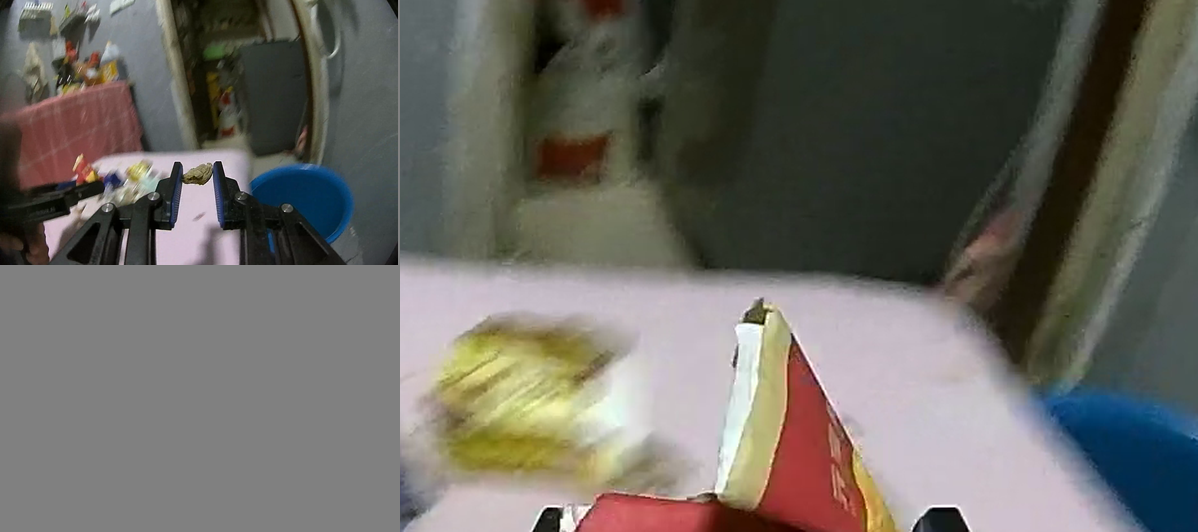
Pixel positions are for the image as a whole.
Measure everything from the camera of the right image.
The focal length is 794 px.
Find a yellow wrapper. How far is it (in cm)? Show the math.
Position in the image: (527, 405)
Endpoints: (429, 389), (643, 414)
Span in the image = √((643 - 429)² + (414 - 389)²) = 215 px
Real span ≈ 7.0 cm
Distance = focal length × real span / span in the image = 794 × 7.0 / 215 = 25.9 cm
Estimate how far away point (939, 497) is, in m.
0.255
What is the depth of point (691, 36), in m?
1.369
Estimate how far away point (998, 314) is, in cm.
109.9
